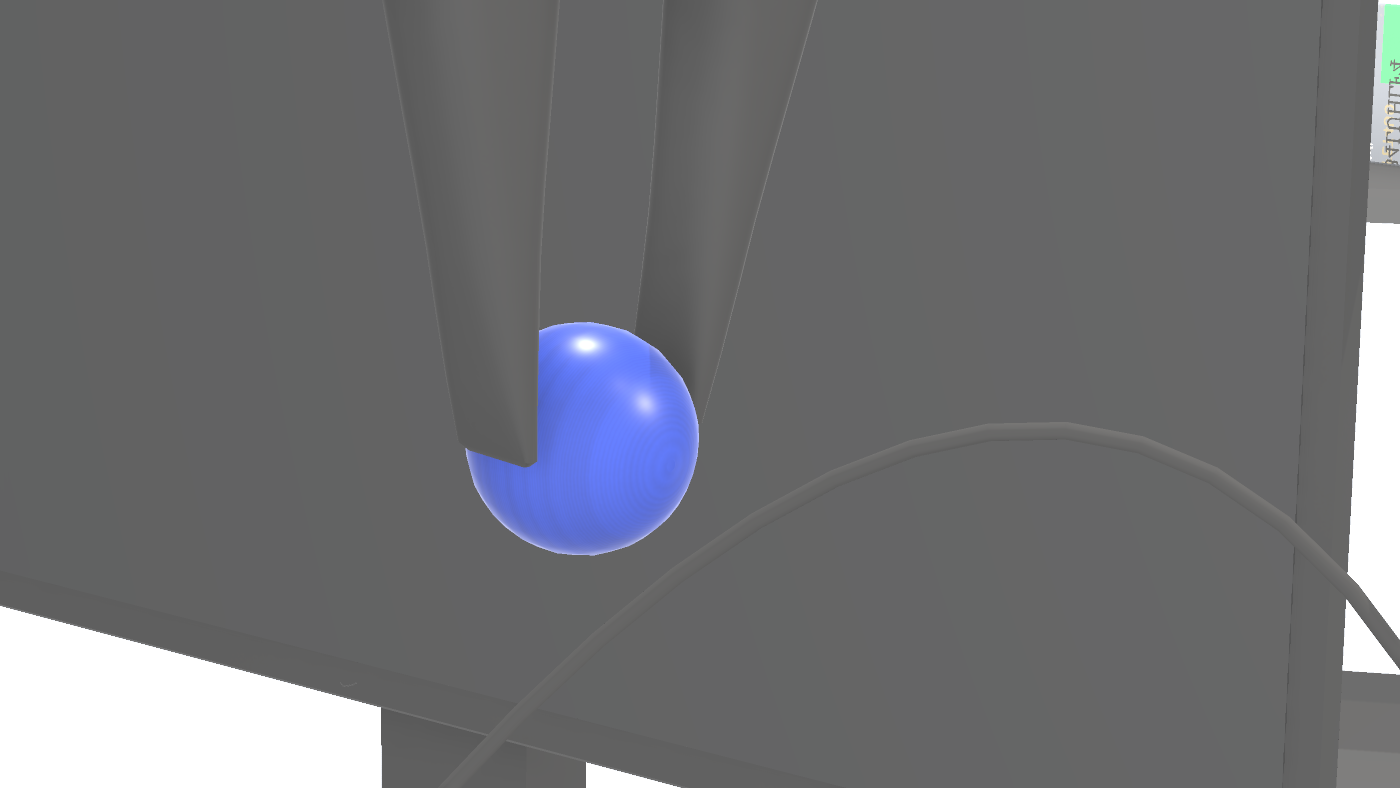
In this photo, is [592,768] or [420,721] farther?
[592,768]

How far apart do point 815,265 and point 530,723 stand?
6.42 inches

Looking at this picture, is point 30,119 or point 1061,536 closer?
point 1061,536

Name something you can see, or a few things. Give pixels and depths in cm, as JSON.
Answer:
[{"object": "ball", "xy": [597, 445], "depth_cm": 55.5}]

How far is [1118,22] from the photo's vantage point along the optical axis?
752mm

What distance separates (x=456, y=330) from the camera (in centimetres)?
54.6

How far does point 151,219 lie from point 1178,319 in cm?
34.1

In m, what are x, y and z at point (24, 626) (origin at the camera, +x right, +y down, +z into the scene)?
(-0.566, 0.195, 2.816)

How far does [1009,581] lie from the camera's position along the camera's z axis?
0.793m

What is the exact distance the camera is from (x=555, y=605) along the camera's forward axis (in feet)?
2.910

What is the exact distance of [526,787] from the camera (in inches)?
36.13

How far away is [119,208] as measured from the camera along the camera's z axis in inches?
38.32

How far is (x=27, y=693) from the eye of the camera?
2.828 m

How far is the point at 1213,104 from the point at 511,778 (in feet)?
0.975

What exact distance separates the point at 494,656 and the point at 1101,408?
0.210 metres

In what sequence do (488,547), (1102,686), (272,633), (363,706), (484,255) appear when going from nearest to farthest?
(484,255) → (1102,686) → (488,547) → (272,633) → (363,706)

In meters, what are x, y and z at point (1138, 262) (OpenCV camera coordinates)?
(0.099, -0.030, 0.758)

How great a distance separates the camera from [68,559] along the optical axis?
3.317ft
